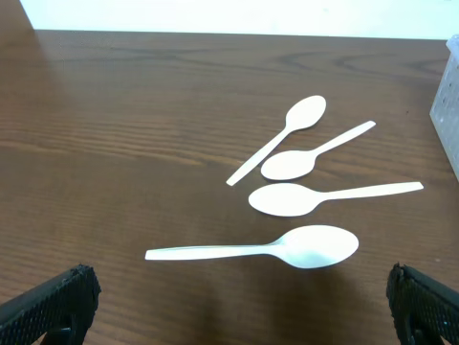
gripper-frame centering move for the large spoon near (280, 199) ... 3.7 cm right; 7.1 cm down
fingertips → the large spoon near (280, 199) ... 18.6 cm
